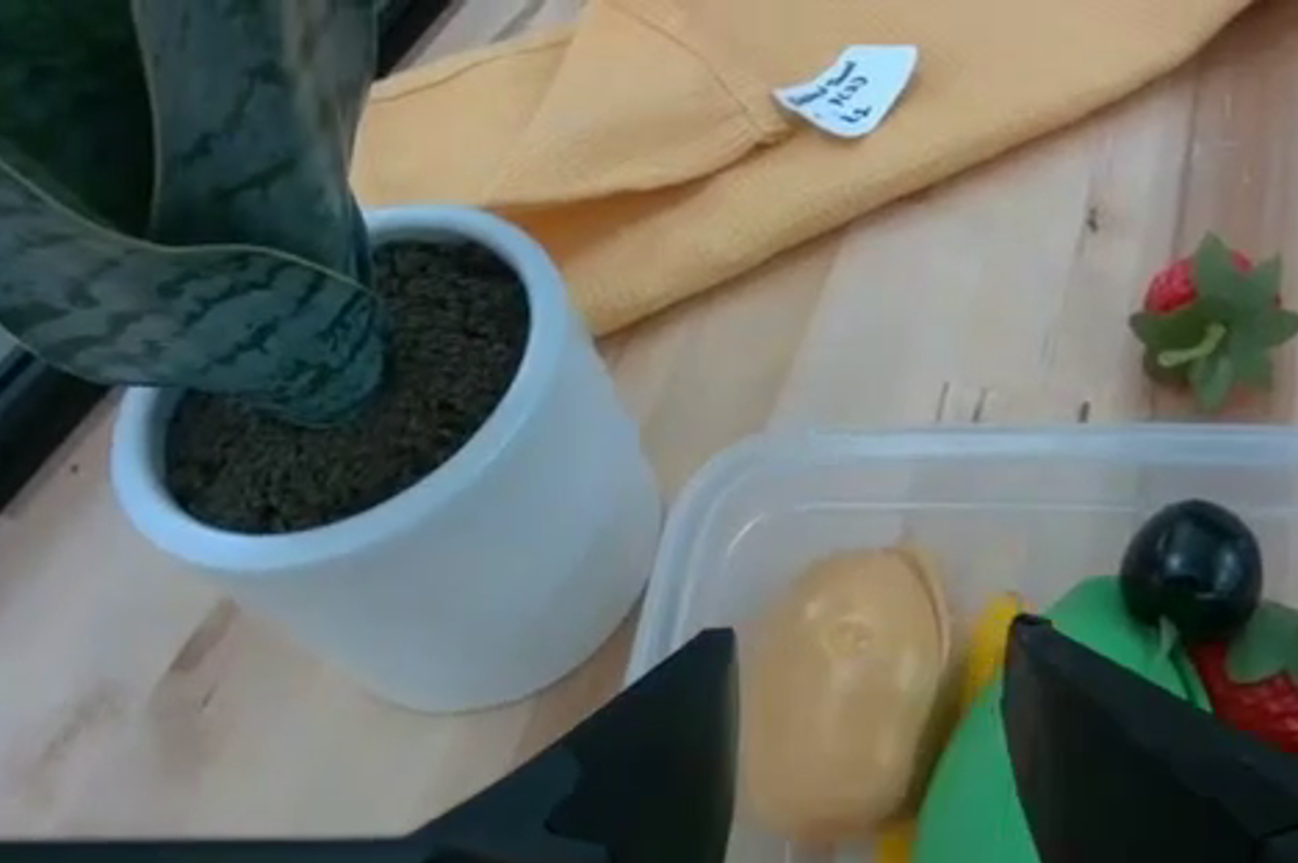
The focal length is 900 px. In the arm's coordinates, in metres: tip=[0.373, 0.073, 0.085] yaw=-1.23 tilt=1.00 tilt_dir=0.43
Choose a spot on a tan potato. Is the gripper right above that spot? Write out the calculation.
Tan potato: pixel (839, 684)
Going straight down, the gripper lands at: (885, 819)
Offset right in the image ≈ -0.006 m
Offset up in the image ≈ 0.021 m
Image right, in the arm's axes = (cos(yaw), sin(yaw)) = (cos(-1.23), sin(-1.23)) = (0.334, -0.942)
Image up, in the arm's axes = (-sin(yaw), cos(yaw)) = (0.942, 0.334)
Move = offset right × image right + offset up × image up = -0.006 × (0.334, -0.942) + 0.021 × (0.942, 0.334) = (0.018, 0.013) m
Target = tip + move = (0.373, 0.073) + (0.018, 0.013) = (0.391, 0.086) m
Length of the move = √(0.018² + 0.013²) = 0.022 m
Lined up (within 0.02 m)? 0.022 ≥ 0.02, so no
